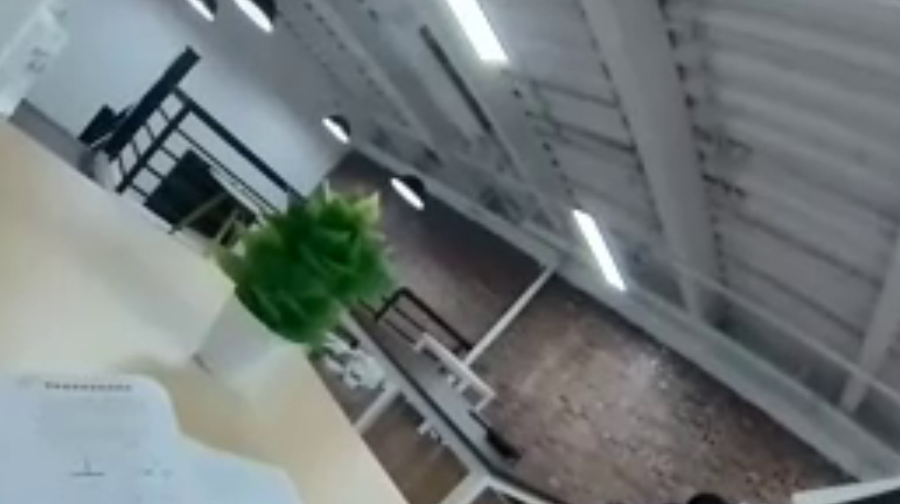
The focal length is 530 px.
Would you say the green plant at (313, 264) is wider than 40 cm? no
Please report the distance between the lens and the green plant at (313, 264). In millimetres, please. Maybe 602 mm.
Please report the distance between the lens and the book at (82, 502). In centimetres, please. Estimated at 26.1 cm.
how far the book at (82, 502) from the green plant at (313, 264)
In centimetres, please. That's roughly 38.0 cm.
